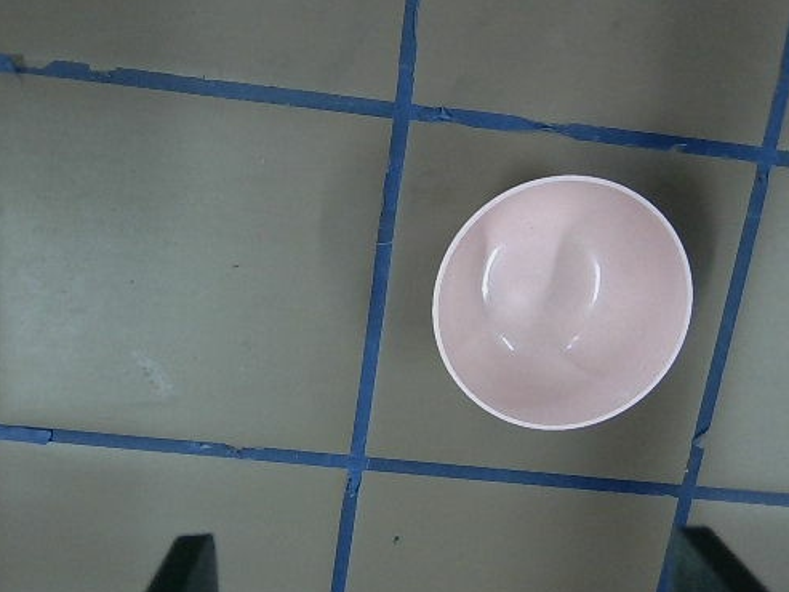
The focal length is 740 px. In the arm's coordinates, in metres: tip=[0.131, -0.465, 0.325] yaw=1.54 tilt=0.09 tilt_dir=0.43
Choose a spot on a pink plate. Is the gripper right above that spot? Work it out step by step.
Pink plate: pixel (562, 296)
Going straight down, the gripper lands at: (383, 284)
Error right in the picture ≈ 0.117 m
Error up in the picture ≈ -0.010 m
Picture right, in the arm's axes = (cos(yaw), sin(yaw)) = (cos(1.54), sin(1.54)) = (0.031, 1.000)
Picture up, in the arm's axes = (-sin(yaw), cos(yaw)) = (-1.000, 0.031)
Move = error right · picture right + error up · picture up = 0.117 · (0.031, 1.000) + (-0.010) · (-1.000, 0.031) = (0.014, 0.117) m
Target = tip + move = (0.131, -0.465) + (0.014, 0.117) = (0.145, -0.348) m
Length of the move = √(0.014² + 0.117²) = 0.118 m
Lined up (within 0.02 m)? 0.118 ≥ 0.02, so no
